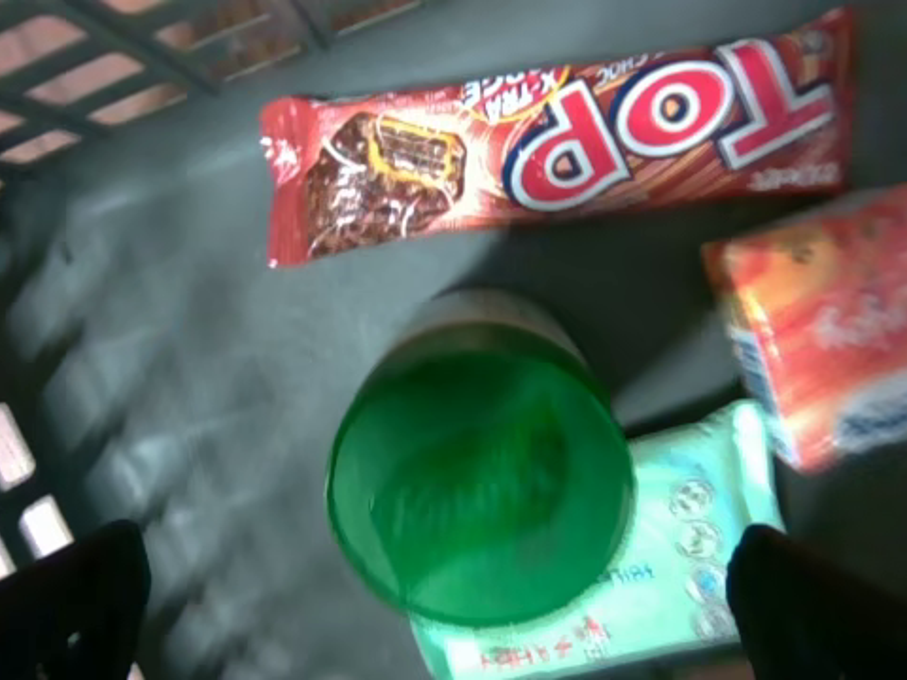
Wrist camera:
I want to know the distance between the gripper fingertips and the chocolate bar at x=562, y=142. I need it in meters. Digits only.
0.130
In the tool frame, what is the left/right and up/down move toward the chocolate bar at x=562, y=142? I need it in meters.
0.038 right, 0.046 up
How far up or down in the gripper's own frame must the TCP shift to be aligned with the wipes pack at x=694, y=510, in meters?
0.059 down
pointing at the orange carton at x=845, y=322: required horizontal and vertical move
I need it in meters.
0.116 right, 0.002 up
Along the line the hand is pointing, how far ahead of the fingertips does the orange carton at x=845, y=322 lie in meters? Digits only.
0.085
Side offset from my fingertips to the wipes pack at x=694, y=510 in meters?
0.082 right
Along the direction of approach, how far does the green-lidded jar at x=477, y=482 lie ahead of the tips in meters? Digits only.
0.030
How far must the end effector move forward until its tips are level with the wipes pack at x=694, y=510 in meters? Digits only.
0.077
